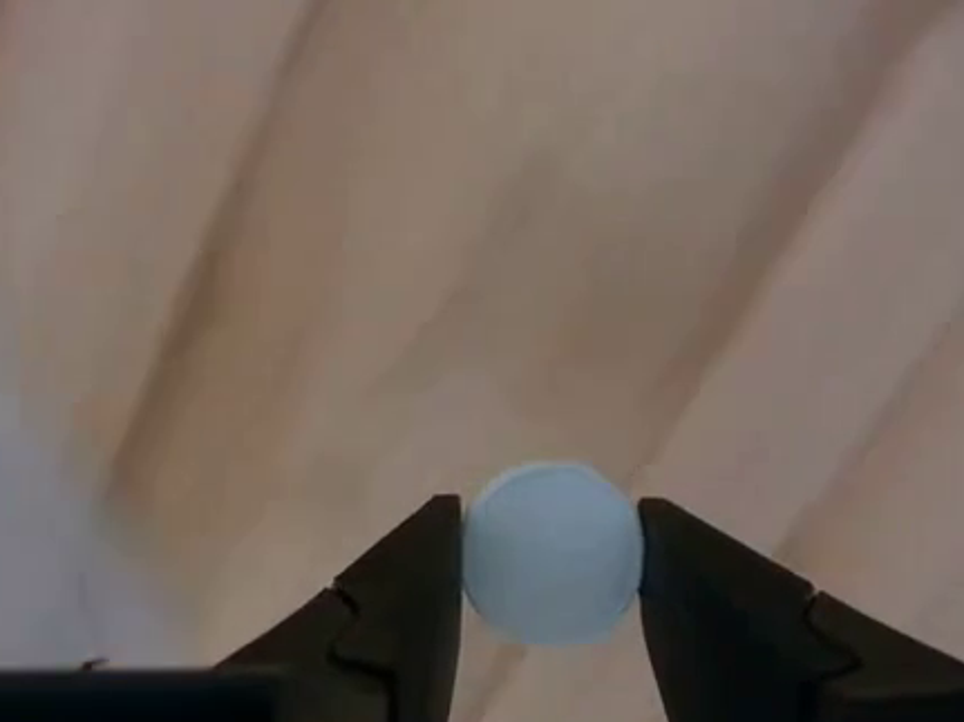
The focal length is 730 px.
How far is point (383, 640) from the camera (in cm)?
6.4
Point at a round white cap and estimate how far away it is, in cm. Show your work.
Location: (484, 557)
Edge pixels: (553, 463), (553, 642)
Apparent size = 642 - 463 = 179 px
Physical size: about 2.8 cm
Distance = focal length * physical size / apparent size = 730 * 2.8 / 179 = 11.4 cm
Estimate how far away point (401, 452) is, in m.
0.22
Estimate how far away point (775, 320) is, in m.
0.20
